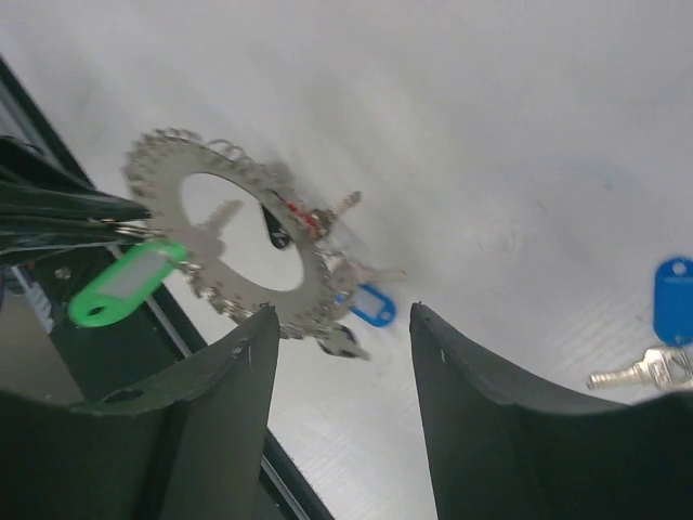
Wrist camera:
Question: To slide the blue tag located at (672,322) toward the green-tagged key located at (114,295), which way should I push it, left or right, from the camera's view?
Answer: Left.

Question: Which way would a fan aimed from the silver key located at (665,367) at the green-tagged key located at (114,295) push the air, left or right as seen by the camera?
Answer: Left.

Question: Does the right half of the photo contain less or more of the blue tag located at (672,322) than the left half?
Answer: More.

